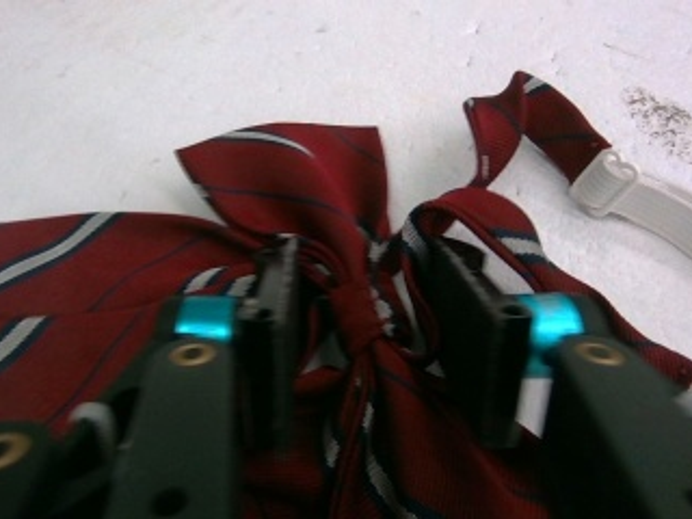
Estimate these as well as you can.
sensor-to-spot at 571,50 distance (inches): 7
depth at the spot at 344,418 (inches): 3
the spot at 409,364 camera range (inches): 3
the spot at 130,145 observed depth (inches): 6
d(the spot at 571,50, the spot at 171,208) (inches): 6
